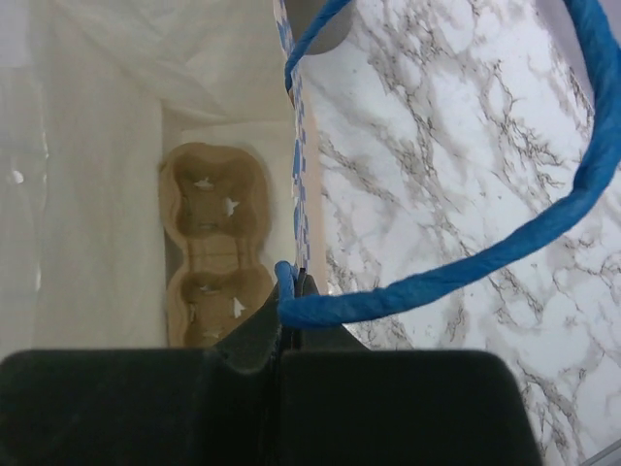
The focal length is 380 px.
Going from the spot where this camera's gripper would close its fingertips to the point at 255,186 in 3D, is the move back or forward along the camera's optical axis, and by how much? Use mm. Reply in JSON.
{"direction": "forward", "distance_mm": 229}

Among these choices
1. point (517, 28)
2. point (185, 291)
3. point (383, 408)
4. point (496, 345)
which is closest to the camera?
point (383, 408)

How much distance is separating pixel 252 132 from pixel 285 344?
1.093ft

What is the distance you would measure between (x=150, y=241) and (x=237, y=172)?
0.103m

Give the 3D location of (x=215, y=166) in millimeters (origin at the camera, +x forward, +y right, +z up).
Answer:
(365, -93, 66)

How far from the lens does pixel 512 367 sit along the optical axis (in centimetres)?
43.5

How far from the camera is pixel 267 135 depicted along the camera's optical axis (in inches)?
15.50

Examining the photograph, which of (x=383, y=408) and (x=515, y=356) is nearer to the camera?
(x=383, y=408)

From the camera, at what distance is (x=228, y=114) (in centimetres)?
36.7

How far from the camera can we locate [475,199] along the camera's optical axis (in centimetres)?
44.9

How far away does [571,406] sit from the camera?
43.6 centimetres

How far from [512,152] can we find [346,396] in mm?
502

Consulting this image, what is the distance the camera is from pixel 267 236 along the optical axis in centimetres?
40.7

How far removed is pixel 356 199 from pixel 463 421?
1.357 feet

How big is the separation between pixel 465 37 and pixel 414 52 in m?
0.069

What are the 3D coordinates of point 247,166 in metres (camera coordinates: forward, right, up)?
(0.369, -0.063, 0.066)

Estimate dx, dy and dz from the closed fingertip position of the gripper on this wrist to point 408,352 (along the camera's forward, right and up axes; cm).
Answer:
(-11.4, 1.5, 0.9)

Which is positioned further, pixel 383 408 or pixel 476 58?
pixel 476 58

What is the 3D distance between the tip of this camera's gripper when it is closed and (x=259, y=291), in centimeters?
24.8

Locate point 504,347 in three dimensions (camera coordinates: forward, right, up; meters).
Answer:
(0.436, 0.220, -0.129)

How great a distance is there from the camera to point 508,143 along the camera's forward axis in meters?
0.459

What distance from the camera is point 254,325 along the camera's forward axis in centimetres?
9.5

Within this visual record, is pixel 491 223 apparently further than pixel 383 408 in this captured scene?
Yes

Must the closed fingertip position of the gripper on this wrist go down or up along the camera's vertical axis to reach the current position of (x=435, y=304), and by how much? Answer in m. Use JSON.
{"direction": "down", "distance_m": 0.060}

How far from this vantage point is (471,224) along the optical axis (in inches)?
17.57

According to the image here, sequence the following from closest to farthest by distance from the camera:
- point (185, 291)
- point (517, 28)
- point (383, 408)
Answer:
point (383, 408)
point (185, 291)
point (517, 28)

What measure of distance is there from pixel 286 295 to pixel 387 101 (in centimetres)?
39.0
